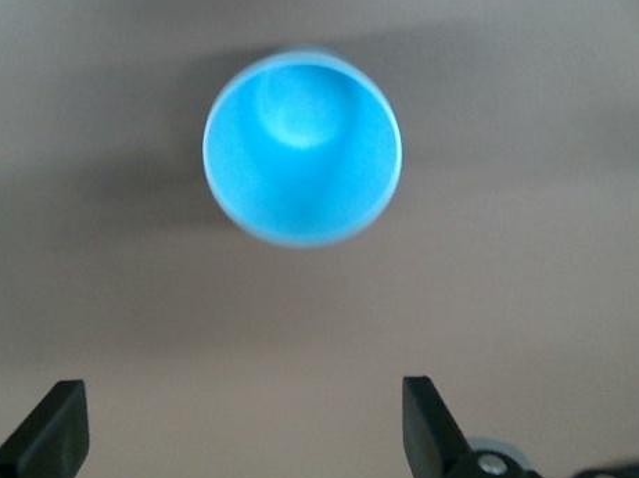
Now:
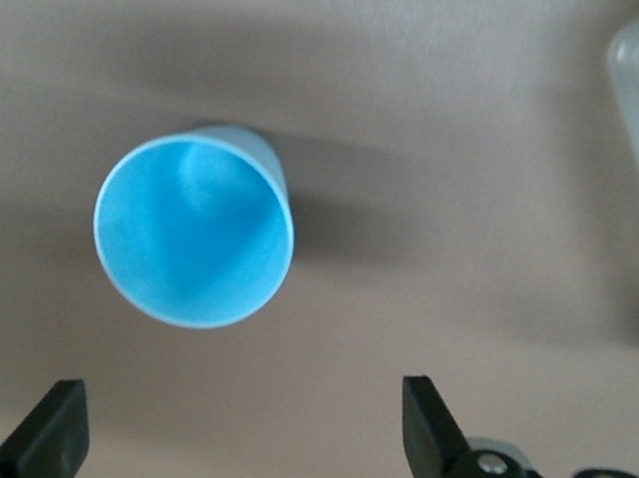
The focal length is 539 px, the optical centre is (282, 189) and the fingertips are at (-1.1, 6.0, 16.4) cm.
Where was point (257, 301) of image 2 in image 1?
[379, 201]
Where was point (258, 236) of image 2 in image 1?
[357, 140]
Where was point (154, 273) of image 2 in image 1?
[271, 202]
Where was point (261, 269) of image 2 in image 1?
[371, 168]
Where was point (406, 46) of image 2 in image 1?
out of view
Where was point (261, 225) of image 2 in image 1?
[359, 126]
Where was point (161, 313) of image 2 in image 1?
[292, 234]
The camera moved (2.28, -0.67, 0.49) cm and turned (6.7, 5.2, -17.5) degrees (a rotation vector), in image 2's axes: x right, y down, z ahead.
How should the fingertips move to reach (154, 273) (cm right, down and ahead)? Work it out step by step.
Match in image 1: (271, 202)
Lens distortion: small
Corrected for the turn = (271, 202) rotated by (-6.7, -5.2, 17.5) degrees = (209, 253)
Parallax in x = 209 - 154 = 55 px
Pixels from centre = 209 - 282 = -73 px
Depth = (focal length * move right - pixels from centre * move ahead) / parallax = (539 * 2.28 - (-73) * 0.49) / 55 = (1228.92 - (-35.77)) / 55 = 1264.69 / 55 = 23.0 cm
Right of the camera = (x - centre x) * depth / focal length = (154 - 282) * 23.0 / 539 = -5.5 cm
Down from the camera = (y - centre y) * depth / focal length = (273 - 189) * 23.0 / 539 = 3.6 cm
Offset = (right, down, depth) - fingertips = (-5.5, 3.6, 23.0) - (-1.1, 6.0, 16.4) = (-4.4, -2.4, 6.6) cm
Would the fingertips close on that exact spot? no
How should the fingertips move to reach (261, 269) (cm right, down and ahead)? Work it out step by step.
Match in image 1: (371, 168)
Lens distortion: small
Corrected for the turn = (371, 168) rotated by (-6.7, -5.2, 17.5) degrees = (315, 250)
Parallax in x = 315 - 261 = 54 px
Pixels from centre = 315 - 282 = 33 px
Depth = (focal length * move right - pixels from centre * move ahead) / parallax = (539 * 2.28 - 33 * 0.49) / 54 = (1228.92 - 16.17) / 54 = 1212.75 / 54 = 22.5 cm
Right of the camera = (x - centre x) * depth / focal length = (261 - 282) * 22.5 / 539 = -0.9 cm
Down from the camera = (y - centre y) * depth / focal length = (269 - 189) * 22.5 / 539 = 3.3 cm
Offset = (right, down, depth) - fingertips = (-0.9, 3.3, 22.5) - (-1.1, 6.0, 16.4) = (0.2, -2.7, 6.1) cm
Would the fingertips close on that exact spot? no
